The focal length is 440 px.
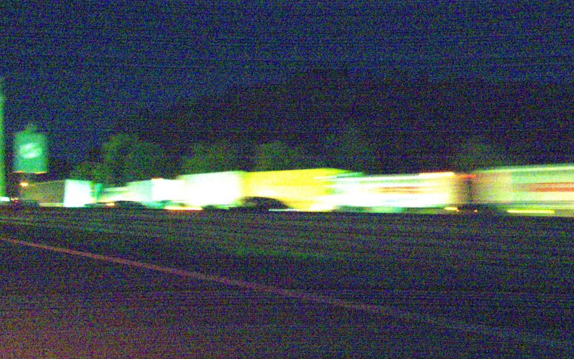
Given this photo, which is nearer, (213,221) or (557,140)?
(213,221)

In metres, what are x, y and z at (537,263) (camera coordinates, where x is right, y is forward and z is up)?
(3.29, 5.49, -1.07)

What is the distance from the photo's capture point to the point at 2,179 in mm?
27356

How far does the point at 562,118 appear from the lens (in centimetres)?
5864

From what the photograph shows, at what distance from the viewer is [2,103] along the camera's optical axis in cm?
2787

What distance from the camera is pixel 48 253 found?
12462 mm

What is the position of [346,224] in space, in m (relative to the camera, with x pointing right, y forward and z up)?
(1.07, 7.76, -0.78)

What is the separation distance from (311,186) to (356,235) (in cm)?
2092

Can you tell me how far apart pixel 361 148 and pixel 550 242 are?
38753mm

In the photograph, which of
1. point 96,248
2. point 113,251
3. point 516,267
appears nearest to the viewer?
point 516,267

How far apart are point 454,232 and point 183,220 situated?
7318 millimetres

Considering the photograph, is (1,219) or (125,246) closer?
(125,246)

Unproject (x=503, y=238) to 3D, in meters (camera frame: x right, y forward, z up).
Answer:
(3.05, 5.92, -0.80)

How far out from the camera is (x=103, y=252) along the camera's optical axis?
40.2ft

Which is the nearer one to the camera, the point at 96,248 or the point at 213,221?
the point at 213,221

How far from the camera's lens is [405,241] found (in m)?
6.94

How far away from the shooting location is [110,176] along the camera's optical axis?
6900cm

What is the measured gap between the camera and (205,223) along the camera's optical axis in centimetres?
1084

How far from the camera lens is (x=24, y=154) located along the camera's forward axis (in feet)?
75.9

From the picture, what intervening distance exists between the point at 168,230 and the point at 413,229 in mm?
7261

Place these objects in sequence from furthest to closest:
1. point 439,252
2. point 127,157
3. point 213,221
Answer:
1. point 127,157
2. point 213,221
3. point 439,252

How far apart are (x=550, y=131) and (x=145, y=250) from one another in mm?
60134

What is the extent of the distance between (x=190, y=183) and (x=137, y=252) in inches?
1043
